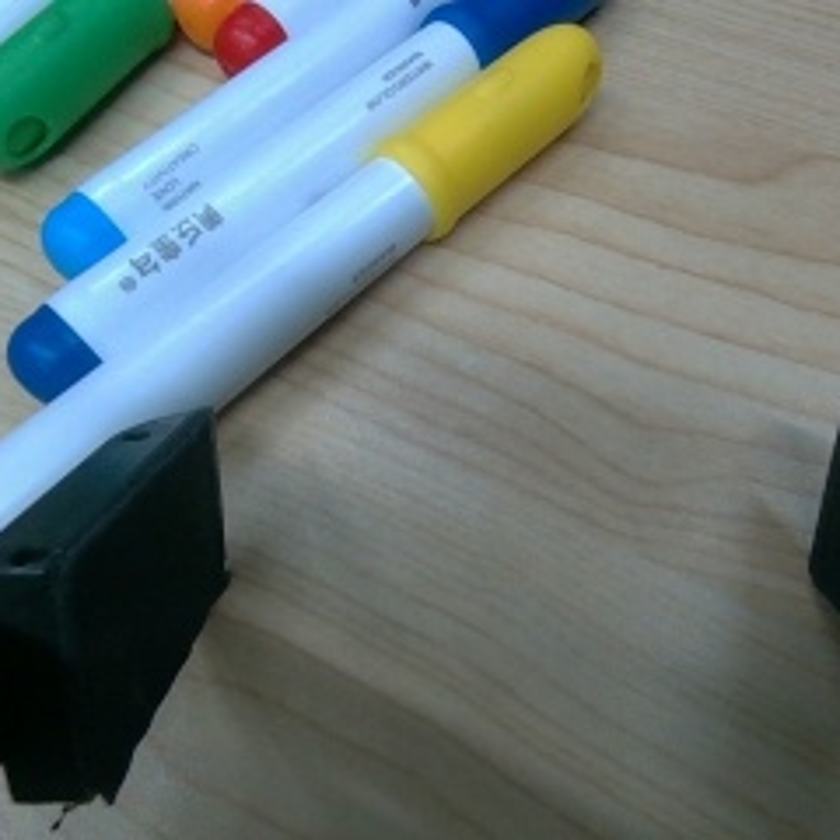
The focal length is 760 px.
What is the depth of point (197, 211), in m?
0.114
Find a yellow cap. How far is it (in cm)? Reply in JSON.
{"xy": [474, 141], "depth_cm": 12.0}
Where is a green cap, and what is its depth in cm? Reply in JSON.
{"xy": [43, 78], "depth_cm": 13.0}
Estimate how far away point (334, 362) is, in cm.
11.8
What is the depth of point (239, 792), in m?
0.090
